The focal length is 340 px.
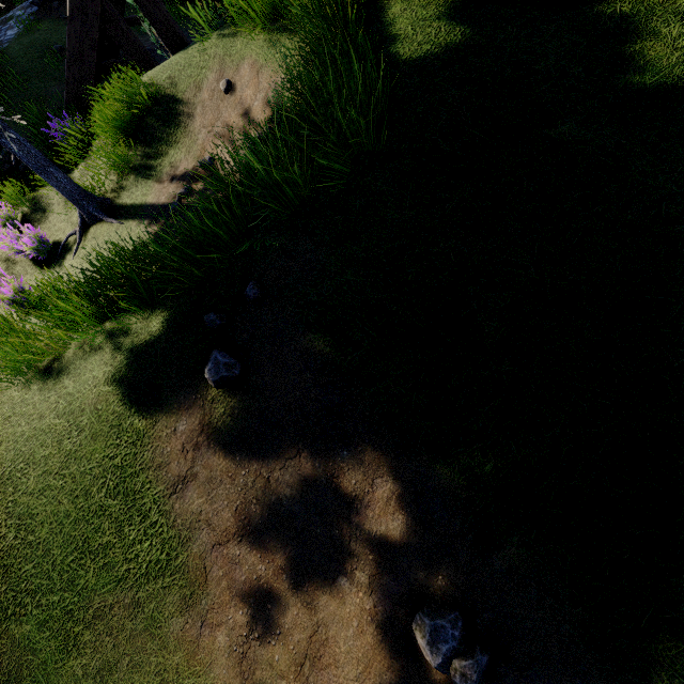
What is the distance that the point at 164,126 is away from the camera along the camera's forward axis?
5723mm

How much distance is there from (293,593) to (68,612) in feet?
6.72

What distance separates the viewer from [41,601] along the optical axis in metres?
2.95

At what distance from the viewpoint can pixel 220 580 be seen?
8.62 feet

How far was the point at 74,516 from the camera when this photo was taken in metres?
3.06

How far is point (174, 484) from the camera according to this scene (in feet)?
9.55

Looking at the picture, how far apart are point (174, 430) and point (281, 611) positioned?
166cm

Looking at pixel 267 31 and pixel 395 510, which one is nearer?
pixel 395 510

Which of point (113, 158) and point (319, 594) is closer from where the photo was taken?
point (319, 594)

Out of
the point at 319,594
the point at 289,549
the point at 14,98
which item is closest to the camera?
the point at 319,594

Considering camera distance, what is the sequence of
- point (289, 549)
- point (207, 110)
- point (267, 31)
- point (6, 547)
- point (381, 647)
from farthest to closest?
1. point (207, 110)
2. point (267, 31)
3. point (6, 547)
4. point (289, 549)
5. point (381, 647)

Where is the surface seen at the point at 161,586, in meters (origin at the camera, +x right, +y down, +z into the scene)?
(-1.44, 1.95, 2.73)

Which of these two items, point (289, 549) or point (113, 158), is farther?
point (113, 158)

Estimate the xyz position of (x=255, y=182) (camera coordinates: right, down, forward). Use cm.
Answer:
(-84, -156, 335)

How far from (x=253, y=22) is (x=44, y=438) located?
612cm

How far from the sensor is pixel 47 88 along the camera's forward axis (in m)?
9.12

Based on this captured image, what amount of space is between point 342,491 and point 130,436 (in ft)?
6.68

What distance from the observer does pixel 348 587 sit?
2332 mm

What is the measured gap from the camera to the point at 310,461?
8.75 ft

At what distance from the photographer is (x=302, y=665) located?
89.7 inches

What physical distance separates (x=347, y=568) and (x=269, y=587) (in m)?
0.62

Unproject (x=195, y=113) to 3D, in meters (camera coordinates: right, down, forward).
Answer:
(-2.34, -3.63, 5.44)

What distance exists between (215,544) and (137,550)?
0.73 metres
